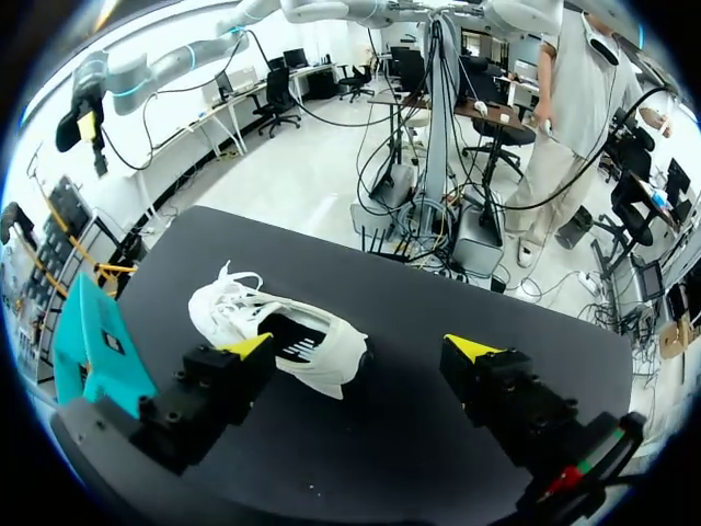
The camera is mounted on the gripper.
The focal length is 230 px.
The spot at pixel (470, 189) appears at a camera distance of 41.6 inches.
From where the picture was taken, the spot at pixel (346, 96) is about 146.7 inches away.
Measured point to point, the spot at pixel (366, 256) and the spot at pixel (321, 351) are 8.3 inches apart.
The difference in camera distance, the spot at pixel (469, 203) minus the spot at pixel (366, 256), is 26.2 inches.
